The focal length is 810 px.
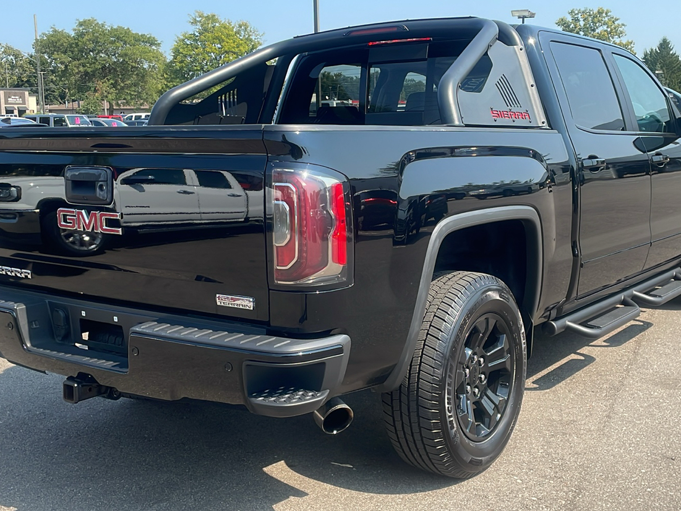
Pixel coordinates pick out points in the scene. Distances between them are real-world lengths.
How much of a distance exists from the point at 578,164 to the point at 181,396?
233 cm

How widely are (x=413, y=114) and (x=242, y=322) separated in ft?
6.55

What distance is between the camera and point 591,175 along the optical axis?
4.17 m

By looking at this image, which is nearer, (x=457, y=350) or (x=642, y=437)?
(x=457, y=350)

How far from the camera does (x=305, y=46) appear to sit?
4.84 meters

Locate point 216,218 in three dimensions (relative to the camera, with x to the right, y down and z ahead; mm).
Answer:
(-425, -127, 2803)

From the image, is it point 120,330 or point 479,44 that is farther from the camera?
point 479,44

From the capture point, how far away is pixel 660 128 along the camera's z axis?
5.35 metres

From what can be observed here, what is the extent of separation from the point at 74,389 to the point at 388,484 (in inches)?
51.8

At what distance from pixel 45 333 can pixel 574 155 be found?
8.57 ft

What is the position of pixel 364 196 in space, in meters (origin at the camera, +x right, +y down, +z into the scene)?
(0.08, -0.20, 2.80)

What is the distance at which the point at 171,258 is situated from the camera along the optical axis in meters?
2.94

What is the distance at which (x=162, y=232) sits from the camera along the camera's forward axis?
9.64ft

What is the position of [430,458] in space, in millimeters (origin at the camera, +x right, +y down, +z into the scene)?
(356, 803, 3225)

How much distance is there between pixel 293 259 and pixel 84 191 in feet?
3.12

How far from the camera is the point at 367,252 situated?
9.26 feet

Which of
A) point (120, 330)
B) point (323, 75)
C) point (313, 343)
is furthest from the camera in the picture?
point (323, 75)

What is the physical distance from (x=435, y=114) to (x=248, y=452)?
1.97 metres

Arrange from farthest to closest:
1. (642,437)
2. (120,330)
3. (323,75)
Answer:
(323,75), (642,437), (120,330)

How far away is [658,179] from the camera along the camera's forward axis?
4941 millimetres

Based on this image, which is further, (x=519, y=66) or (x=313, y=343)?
(x=519, y=66)

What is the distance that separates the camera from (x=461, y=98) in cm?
382

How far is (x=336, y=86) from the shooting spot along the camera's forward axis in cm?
483
